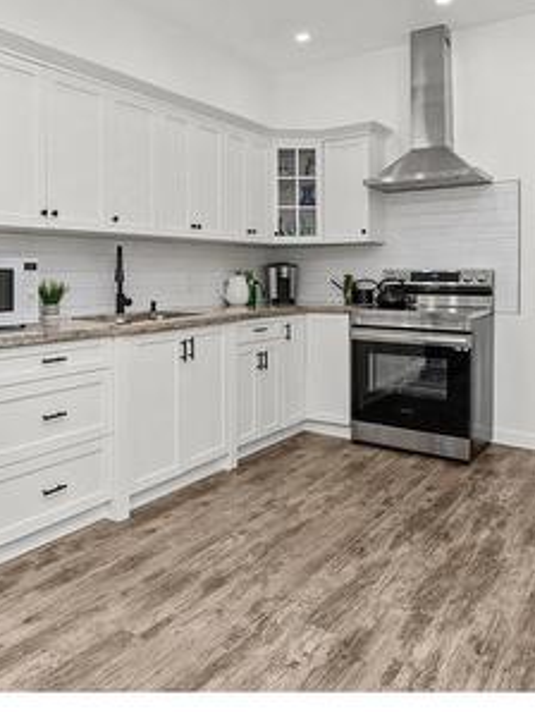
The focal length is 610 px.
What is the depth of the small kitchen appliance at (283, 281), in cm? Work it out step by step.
Endpoints: (281, 262), (281, 306)
Real size ≈ 35.2 cm
Size in pixels = 306 - 262 = 44 px
Distance = focal length · real size / size in pixels = 610 · 35.2 / 44 = 488.0 cm
